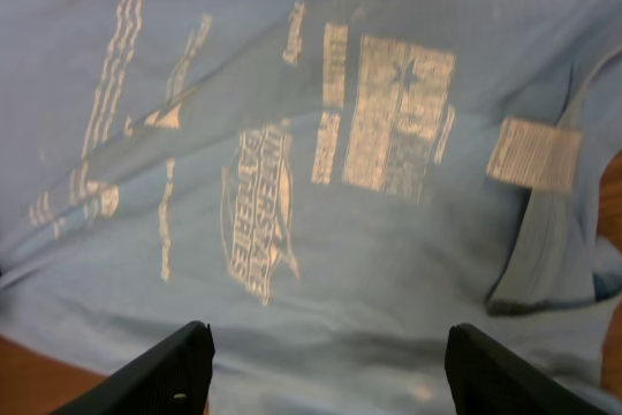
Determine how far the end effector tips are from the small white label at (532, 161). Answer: About 0.158 meters
